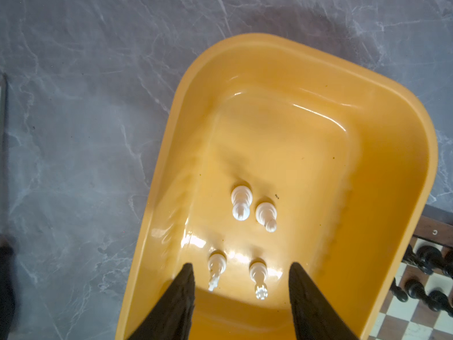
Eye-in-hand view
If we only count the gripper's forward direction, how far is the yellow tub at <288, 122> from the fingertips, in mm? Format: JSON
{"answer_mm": 112}

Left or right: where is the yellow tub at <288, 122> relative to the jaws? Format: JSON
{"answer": "right"}

